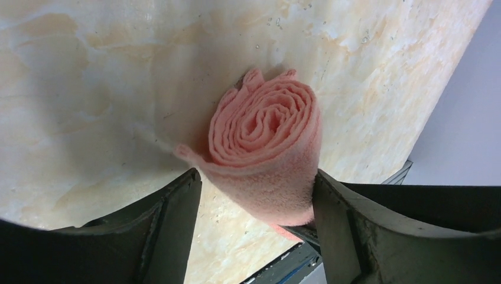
For the fingers to line up with the pink towel near (265, 131), the hand should shift 0.5 cm to the right.
Ignoring sideways offset, the pink towel near (265, 131) is ahead of the fingertips along the gripper's pointing direction by 0.6 cm.
